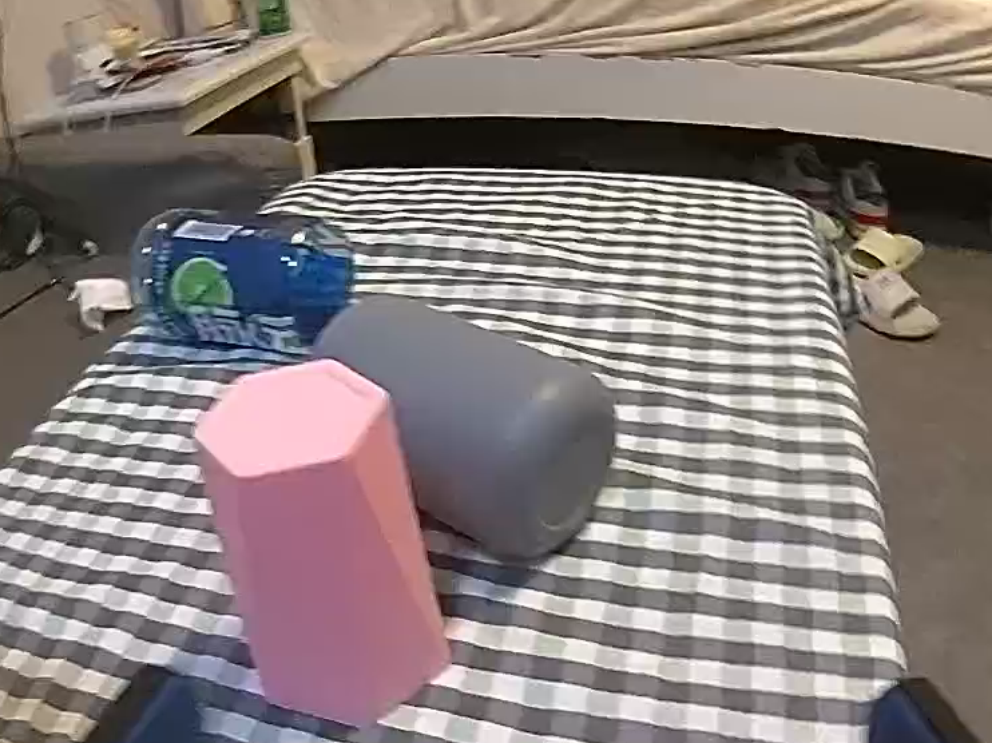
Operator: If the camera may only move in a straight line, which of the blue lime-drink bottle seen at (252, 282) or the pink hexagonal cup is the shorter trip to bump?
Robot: the pink hexagonal cup
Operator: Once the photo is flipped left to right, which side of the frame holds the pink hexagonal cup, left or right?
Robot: right
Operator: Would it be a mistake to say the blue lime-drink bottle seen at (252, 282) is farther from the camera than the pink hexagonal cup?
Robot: no
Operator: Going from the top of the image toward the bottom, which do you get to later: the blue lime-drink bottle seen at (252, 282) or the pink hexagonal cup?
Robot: the pink hexagonal cup
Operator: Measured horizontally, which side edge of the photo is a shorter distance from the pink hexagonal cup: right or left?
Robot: left
